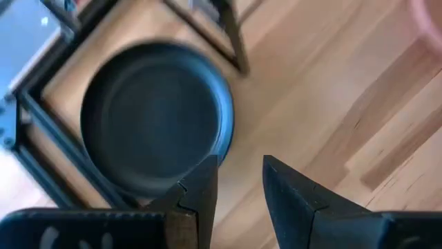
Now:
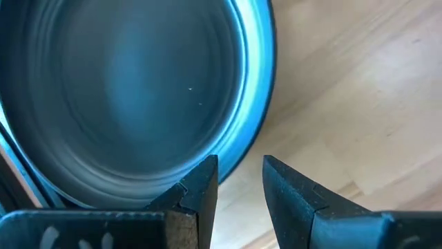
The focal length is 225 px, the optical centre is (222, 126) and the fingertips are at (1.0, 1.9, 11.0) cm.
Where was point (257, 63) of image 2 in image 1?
[225, 109]
